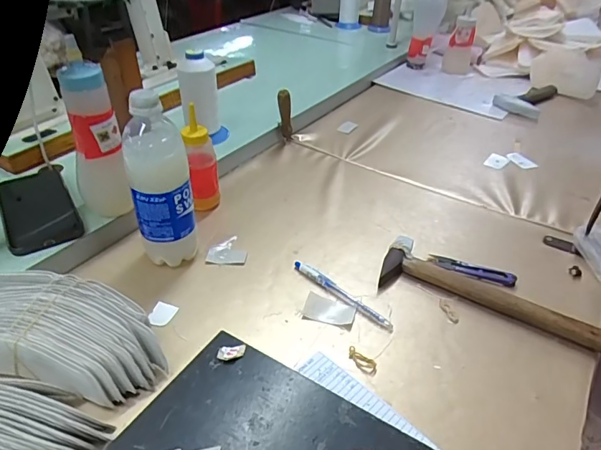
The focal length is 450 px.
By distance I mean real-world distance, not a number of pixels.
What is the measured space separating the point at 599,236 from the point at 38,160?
0.77 m

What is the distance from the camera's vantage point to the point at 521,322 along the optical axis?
1.577 ft

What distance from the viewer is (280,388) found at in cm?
38.9

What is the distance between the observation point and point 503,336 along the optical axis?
1.552 ft

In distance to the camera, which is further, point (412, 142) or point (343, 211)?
point (412, 142)

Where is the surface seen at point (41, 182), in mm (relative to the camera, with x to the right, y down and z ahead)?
(-422, -70, 737)

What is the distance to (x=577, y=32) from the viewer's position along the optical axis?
44.41 inches

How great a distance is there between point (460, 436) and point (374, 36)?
3.629ft

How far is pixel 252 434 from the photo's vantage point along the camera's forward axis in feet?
1.17

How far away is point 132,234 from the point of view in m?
0.56

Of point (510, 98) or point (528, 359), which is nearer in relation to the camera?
point (528, 359)

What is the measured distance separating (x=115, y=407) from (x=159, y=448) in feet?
0.24

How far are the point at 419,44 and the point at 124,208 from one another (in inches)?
32.48

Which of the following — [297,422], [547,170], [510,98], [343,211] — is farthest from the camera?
[510,98]

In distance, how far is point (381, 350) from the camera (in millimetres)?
451

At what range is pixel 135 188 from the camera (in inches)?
18.57

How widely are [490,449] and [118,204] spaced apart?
480 mm

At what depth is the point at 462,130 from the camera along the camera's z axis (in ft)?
2.86

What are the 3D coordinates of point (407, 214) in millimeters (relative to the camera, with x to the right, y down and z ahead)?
(151, -15, 639)

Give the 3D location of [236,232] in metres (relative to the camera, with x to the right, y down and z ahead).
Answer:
(-0.085, 0.010, 0.598)

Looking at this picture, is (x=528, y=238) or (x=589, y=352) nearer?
(x=589, y=352)

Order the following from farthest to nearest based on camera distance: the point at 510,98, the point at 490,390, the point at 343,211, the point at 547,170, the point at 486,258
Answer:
the point at 510,98 > the point at 547,170 > the point at 343,211 > the point at 486,258 > the point at 490,390

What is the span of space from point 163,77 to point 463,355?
76.5 cm
